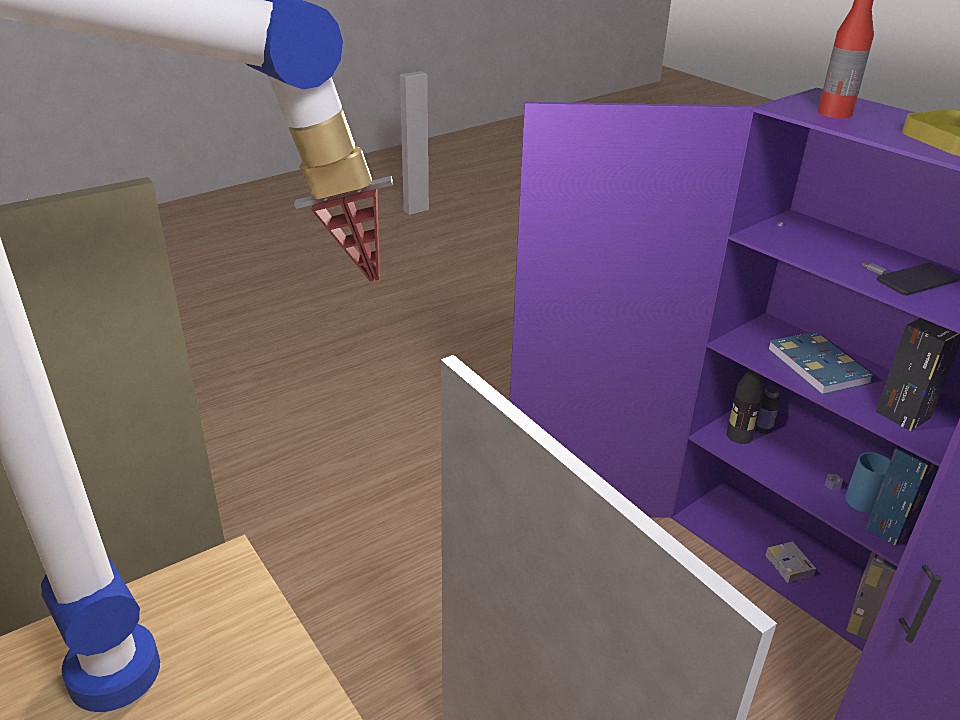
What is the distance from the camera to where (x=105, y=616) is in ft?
2.619

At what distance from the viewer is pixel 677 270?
172.3cm

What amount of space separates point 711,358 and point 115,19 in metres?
1.497

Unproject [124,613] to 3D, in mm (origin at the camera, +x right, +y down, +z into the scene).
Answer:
(-342, 244, 811)

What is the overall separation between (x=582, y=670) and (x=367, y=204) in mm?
2915

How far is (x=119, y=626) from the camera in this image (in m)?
0.814

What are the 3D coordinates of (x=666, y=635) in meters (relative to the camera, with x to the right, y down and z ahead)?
(0.198, 0.292, 0.896)

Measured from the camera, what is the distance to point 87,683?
841mm

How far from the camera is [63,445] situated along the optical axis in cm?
71.4

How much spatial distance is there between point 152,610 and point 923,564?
104.4cm

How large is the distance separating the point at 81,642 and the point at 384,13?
3.706 metres

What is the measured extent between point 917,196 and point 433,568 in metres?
1.271

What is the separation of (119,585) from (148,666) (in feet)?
0.353

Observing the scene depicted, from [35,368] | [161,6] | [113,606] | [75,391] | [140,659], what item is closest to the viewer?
[161,6]

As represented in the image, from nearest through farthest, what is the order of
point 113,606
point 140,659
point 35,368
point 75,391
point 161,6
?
point 161,6 → point 35,368 → point 113,606 → point 140,659 → point 75,391

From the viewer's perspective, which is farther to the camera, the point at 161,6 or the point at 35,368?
the point at 35,368

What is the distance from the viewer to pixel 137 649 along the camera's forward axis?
2.872 ft

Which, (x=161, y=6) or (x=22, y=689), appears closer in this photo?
(x=161, y=6)

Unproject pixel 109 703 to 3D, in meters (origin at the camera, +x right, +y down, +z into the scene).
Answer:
(-0.370, 0.343, 0.844)

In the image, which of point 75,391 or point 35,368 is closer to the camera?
point 35,368

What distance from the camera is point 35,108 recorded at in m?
3.186

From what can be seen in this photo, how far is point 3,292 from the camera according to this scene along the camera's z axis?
0.624 metres

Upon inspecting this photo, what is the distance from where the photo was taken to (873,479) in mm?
1712
